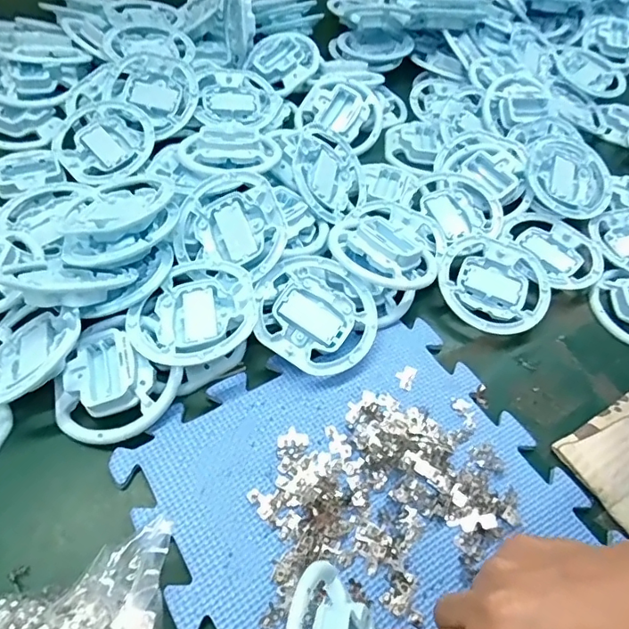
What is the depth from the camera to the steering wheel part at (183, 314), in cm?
41.0
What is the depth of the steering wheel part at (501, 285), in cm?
49.2
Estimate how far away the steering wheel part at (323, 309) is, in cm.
43.6
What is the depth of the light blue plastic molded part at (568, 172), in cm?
57.4
